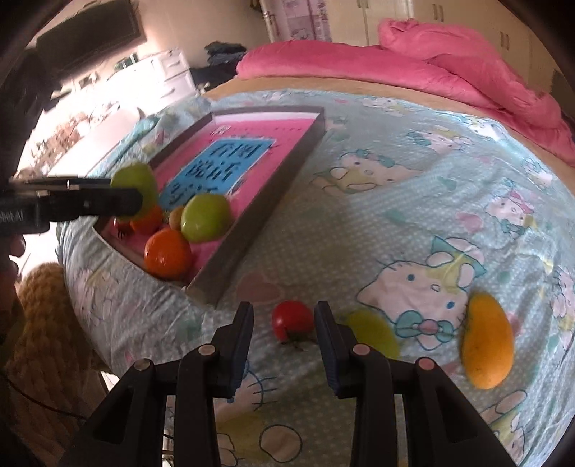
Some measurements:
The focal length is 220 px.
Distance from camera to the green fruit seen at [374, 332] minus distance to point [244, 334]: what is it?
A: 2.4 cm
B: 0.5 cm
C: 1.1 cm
A: 2.4 cm
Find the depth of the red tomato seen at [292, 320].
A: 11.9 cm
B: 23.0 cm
A: 11.9 cm
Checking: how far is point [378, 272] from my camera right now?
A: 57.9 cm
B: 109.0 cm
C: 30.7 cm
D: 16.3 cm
D: 16.3 cm
